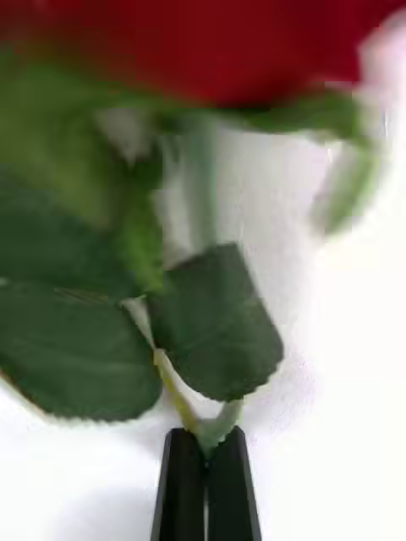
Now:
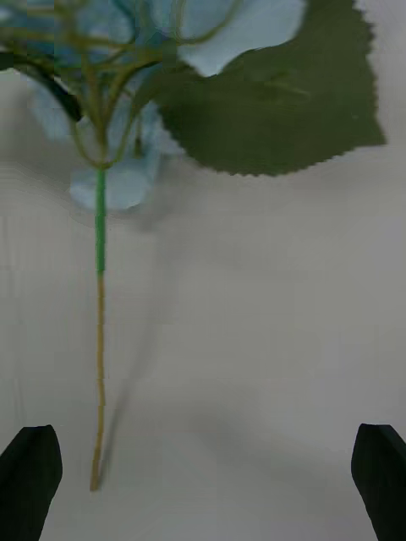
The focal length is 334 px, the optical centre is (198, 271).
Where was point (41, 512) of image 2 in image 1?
on the gripper
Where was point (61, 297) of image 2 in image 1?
out of view
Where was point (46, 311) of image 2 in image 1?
out of view
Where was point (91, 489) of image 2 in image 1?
out of view
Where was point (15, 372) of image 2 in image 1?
out of view
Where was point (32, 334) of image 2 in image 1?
out of view
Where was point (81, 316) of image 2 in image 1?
out of view
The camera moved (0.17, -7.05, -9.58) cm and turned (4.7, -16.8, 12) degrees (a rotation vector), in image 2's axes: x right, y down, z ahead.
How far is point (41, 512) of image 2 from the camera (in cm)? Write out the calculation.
Same point in image 1: it moves with the camera, so can't triangulate
Estimated depth: about 8.5 cm
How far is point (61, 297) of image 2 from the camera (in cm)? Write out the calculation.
Same point in image 1: out of view, so can't triangulate
Estimated depth: about 19.9 cm
